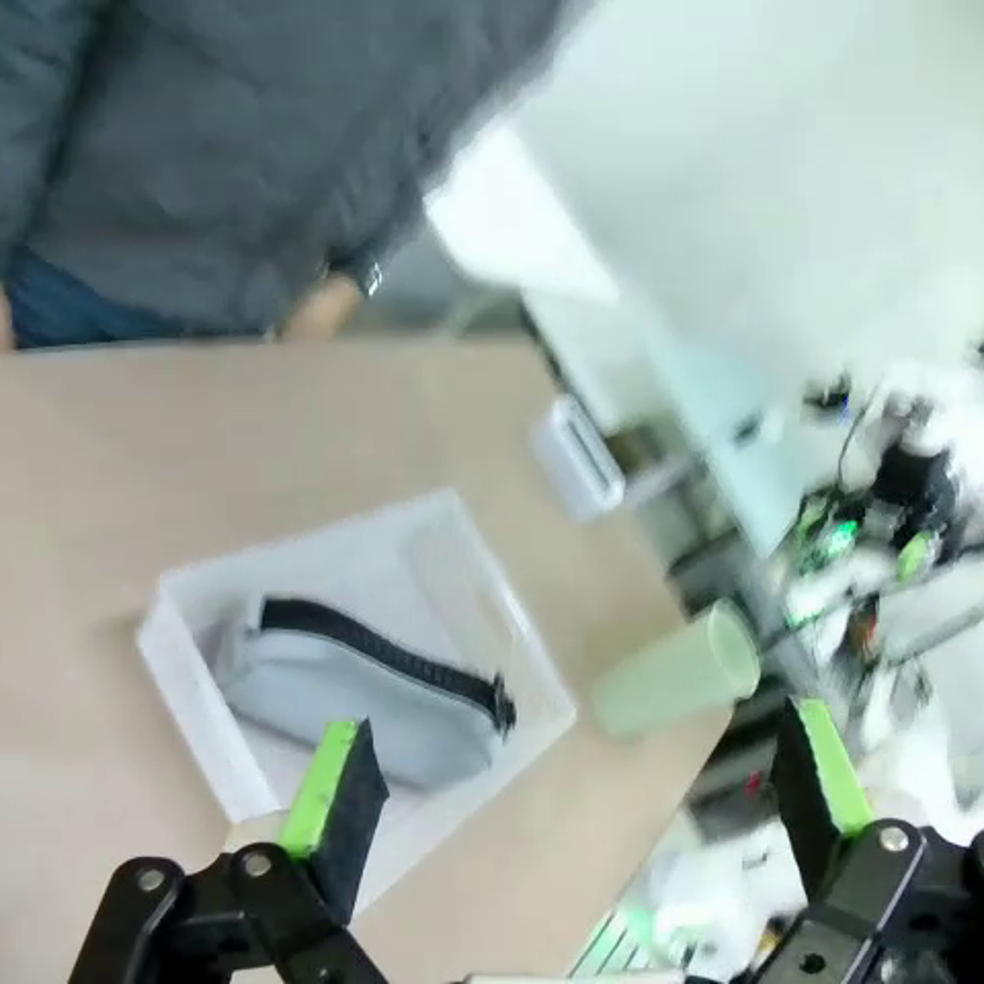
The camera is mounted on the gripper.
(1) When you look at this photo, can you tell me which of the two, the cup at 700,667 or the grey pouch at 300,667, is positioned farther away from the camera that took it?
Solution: I'd go with the cup.
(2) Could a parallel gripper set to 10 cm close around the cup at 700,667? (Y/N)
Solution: Y.
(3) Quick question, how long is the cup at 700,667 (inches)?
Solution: I make the cup at 700,667 about 6.9 in.
